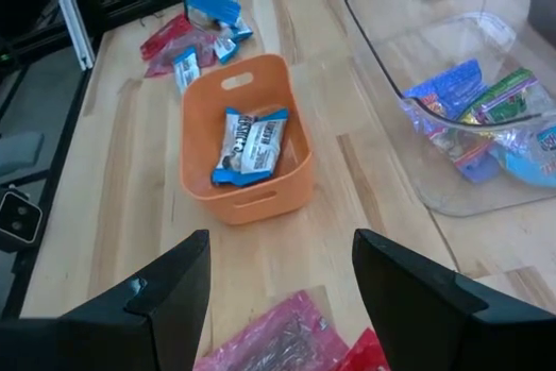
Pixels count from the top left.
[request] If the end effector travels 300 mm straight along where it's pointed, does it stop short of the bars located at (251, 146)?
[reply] nope
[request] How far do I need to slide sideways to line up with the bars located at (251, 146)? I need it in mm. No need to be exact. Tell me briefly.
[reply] About 18 mm left, I think.
